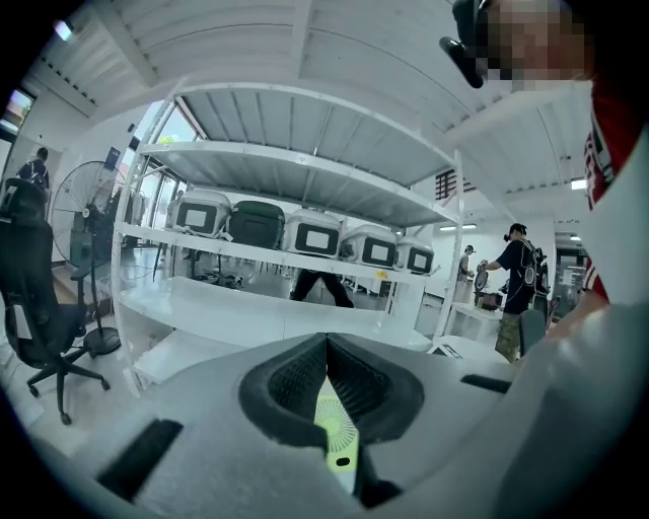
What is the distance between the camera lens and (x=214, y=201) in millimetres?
671

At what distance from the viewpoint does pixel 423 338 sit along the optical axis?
86.4 centimetres

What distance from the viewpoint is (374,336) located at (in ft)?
2.749

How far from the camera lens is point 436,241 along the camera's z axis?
13.416 ft

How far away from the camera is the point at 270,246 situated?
787 mm

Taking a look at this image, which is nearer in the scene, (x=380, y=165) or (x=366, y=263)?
(x=366, y=263)

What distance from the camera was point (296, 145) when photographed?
105.5cm

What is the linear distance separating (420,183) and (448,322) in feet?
5.771

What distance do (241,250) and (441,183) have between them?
511.3 centimetres

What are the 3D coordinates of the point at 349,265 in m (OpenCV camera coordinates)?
(0.113, 0.032, 0.648)

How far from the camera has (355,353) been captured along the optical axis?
3.18 inches

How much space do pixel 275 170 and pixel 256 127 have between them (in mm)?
553

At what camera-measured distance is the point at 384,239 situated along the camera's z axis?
34.35 inches

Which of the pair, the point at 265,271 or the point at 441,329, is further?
the point at 265,271

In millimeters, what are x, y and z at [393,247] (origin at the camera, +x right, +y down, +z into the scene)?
(442, -61, 898)

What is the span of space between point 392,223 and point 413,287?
61.8cm
